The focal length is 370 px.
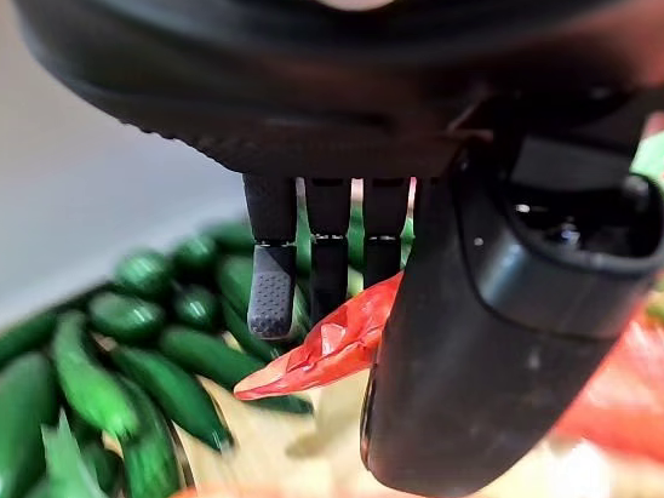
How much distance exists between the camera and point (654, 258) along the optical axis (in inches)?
1.72

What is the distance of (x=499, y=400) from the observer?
5.9 cm

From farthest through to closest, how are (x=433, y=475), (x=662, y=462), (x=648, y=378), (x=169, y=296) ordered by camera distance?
(x=169, y=296)
(x=648, y=378)
(x=662, y=462)
(x=433, y=475)

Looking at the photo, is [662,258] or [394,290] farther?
[394,290]

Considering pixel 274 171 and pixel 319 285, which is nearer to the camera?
pixel 274 171

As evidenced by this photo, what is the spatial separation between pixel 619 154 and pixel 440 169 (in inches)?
1.14

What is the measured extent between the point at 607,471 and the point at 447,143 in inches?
4.90

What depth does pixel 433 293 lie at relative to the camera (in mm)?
59

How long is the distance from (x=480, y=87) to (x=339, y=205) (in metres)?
0.101

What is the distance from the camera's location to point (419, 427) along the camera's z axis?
72 mm

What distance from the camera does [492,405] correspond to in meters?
0.060

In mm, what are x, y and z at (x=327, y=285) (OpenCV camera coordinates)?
(-2, 17, 169)

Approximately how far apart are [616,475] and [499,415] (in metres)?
0.090

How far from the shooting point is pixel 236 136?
6.7cm

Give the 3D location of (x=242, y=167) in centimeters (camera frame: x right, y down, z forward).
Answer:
(-2.0, -1.8, 8.6)

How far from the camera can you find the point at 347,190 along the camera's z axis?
0.472ft

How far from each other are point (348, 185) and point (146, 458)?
195 millimetres

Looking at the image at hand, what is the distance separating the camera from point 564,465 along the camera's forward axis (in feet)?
0.384

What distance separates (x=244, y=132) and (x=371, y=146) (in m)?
0.022

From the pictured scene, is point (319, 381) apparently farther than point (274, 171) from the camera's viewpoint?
Yes

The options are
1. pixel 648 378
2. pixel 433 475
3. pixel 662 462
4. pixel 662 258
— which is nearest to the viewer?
pixel 662 258

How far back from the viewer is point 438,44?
1.73 inches

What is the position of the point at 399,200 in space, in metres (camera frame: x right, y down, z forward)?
(0.026, -0.018, 0.138)
